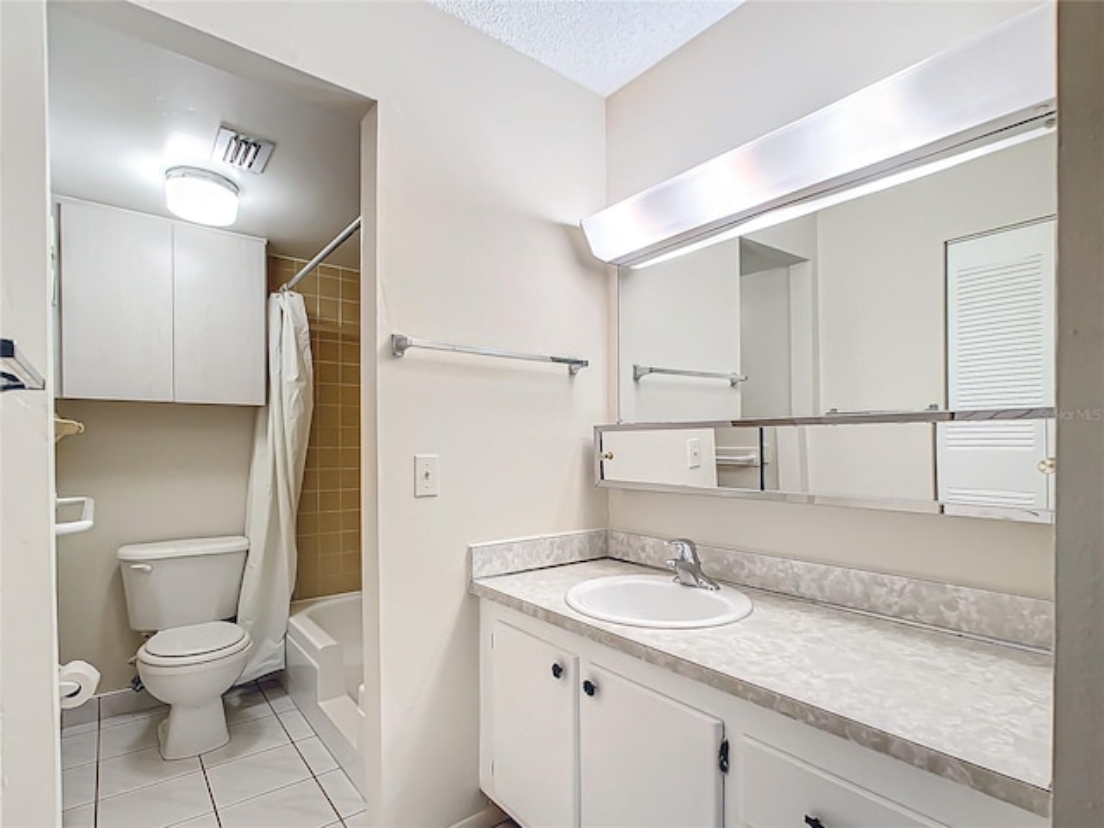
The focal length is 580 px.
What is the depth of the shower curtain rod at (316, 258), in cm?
227.6
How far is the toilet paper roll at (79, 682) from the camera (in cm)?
131.6
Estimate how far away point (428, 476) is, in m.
1.629
